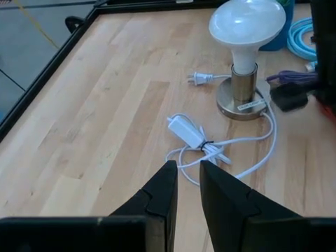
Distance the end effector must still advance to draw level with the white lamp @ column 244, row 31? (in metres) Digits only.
0.206
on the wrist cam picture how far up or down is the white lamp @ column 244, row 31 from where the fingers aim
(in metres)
up: 0.073
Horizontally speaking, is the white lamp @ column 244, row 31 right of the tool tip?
Yes
